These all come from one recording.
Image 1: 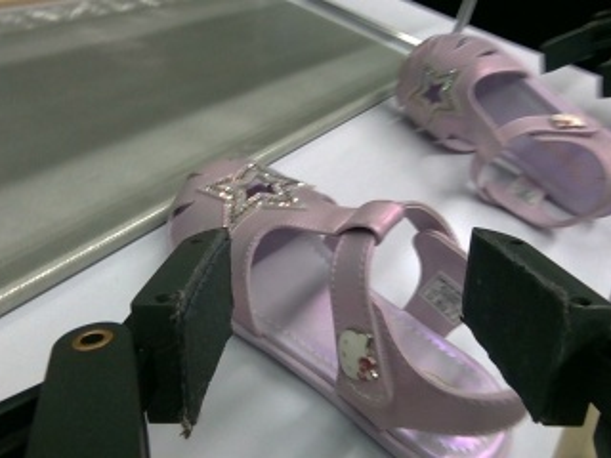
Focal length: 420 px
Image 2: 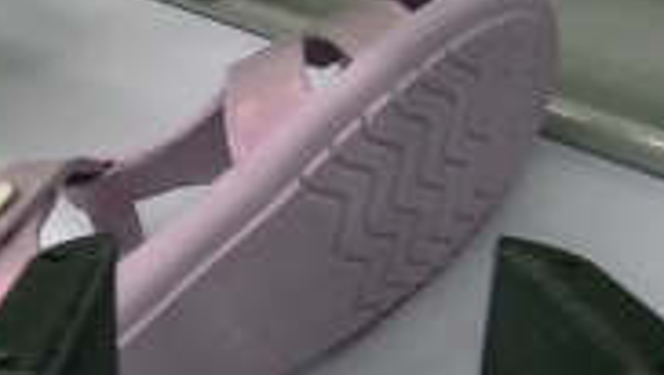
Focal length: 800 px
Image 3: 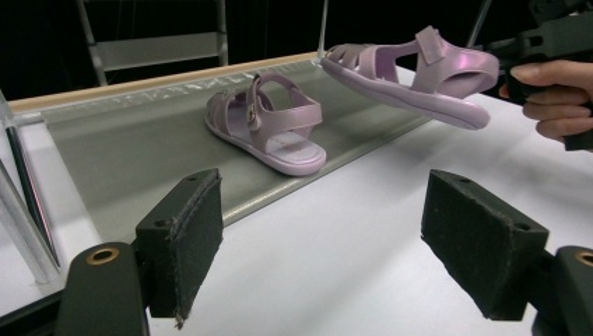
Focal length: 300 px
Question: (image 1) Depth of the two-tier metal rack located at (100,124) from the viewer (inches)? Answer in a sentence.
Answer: In camera coordinates, the two-tier metal rack located at (100,124) has a depth of 10.5 in.

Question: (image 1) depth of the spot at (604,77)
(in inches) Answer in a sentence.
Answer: The camera sees the spot at (604,77) at a depth of 10.5 in.

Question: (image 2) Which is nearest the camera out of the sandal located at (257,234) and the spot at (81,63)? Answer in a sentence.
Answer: The sandal located at (257,234) and the spot at (81,63) differ in depth, and the closer of them is the sandal located at (257,234).

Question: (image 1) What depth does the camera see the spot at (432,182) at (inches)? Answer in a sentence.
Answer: The spot at (432,182) sits 11.0 in from the camera.

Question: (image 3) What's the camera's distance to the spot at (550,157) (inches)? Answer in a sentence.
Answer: The camera sees the spot at (550,157) at a depth of 14.3 in.

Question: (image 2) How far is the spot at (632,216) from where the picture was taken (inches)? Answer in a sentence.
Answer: Along the camera's viewing axis, the spot at (632,216) is 7.8 in out.

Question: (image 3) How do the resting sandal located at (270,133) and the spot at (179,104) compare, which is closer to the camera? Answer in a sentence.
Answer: Between the resting sandal located at (270,133) and the spot at (179,104), the one more in the foreground is the resting sandal located at (270,133).

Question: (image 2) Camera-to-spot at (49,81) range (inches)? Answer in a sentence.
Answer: The spot at (49,81) is at a depth of 12.2 in.

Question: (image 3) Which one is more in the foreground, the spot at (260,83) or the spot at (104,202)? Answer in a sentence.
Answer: In the depth comparison of the spot at (260,83) and the spot at (104,202), the closer one is the spot at (104,202).

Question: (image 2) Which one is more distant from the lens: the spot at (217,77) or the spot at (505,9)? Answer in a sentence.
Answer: Depth comparison of the spot at (217,77) and the spot at (505,9): the farther is the spot at (217,77).

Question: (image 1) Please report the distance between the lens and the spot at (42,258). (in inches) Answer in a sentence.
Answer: The spot at (42,258) is at a depth of 7.5 in.

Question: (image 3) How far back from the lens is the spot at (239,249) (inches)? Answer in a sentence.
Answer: By my estimate, the spot at (239,249) is 8.6 in from the camera.

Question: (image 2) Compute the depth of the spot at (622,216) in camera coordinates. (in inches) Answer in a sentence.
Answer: The spot at (622,216) is at a depth of 7.8 in.

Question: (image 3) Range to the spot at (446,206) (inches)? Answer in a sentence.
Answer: The z-distance from the camera to the spot at (446,206) is 3.5 in.

